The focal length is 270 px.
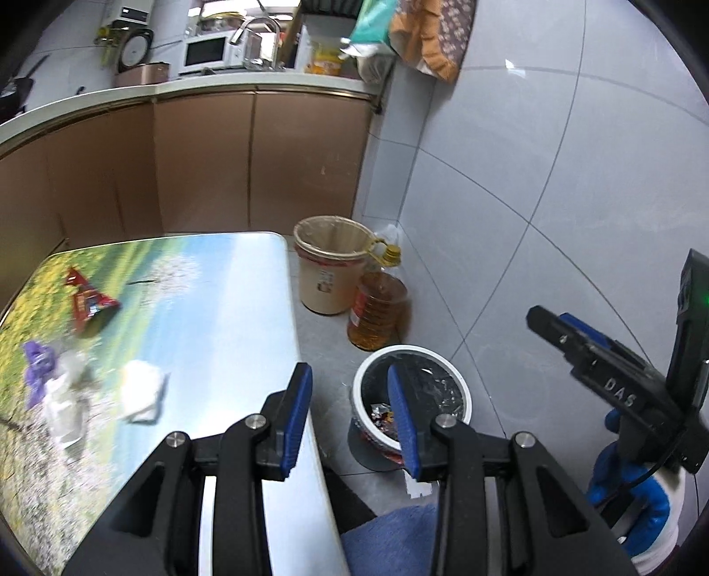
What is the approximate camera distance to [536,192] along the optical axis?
358 millimetres

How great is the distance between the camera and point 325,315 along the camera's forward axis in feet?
3.227

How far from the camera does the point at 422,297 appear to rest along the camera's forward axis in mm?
800

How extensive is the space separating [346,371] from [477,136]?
0.747 metres

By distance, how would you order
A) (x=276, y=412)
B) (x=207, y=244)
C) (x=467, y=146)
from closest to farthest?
(x=276, y=412) → (x=207, y=244) → (x=467, y=146)

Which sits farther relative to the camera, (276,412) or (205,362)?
(205,362)

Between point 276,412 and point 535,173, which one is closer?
point 276,412

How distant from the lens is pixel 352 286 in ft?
2.927

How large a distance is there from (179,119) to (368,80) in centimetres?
74.4

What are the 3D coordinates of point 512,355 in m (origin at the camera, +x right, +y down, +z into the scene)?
(0.289, 0.103, 0.417)

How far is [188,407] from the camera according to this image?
8.30 inches

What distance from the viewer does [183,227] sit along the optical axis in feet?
3.520

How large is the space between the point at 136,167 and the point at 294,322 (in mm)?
1003

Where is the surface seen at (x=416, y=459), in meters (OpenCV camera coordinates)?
(0.018, 0.045, 0.065)

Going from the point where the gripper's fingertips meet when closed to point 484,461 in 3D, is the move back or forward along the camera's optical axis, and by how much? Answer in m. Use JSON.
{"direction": "back", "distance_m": 0.072}

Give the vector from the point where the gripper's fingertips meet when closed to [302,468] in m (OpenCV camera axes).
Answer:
(-0.041, 0.109, 0.065)

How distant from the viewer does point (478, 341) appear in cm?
52.0

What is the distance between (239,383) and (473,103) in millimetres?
742

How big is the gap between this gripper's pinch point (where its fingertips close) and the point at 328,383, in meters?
0.685

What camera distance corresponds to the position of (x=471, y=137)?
0.526 meters

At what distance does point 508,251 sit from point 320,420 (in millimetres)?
609

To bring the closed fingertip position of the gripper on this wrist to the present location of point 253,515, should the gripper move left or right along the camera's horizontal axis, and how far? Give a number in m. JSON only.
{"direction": "left", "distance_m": 0.021}

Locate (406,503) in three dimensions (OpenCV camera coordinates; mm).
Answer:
(139, 513, 528)

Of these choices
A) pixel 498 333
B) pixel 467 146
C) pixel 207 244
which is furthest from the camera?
pixel 467 146

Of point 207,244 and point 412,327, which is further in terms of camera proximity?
point 412,327

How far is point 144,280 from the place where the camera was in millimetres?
321

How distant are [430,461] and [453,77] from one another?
0.856 metres
